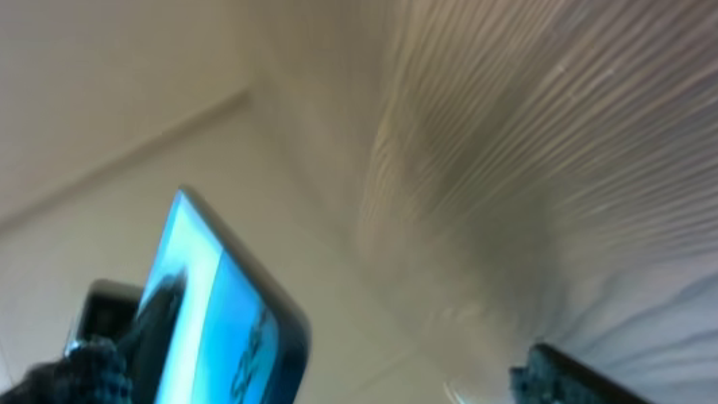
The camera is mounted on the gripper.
Operator: For the log: distance between the point at (425, 60) and the point at (625, 319) in meters? Leave out the unit.
Robot: 0.165
Operator: Could you check if the point at (265, 214) is closer to the camera than 2 m?
Robot: Yes
Operator: Straight-line distance, the point at (265, 214) to the point at (386, 10) in meters? Leave out the unit.
Robot: 0.676
Operator: In this picture, how far from the camera is the point at (551, 96) in meters? Leave out the unit.
Robot: 0.176
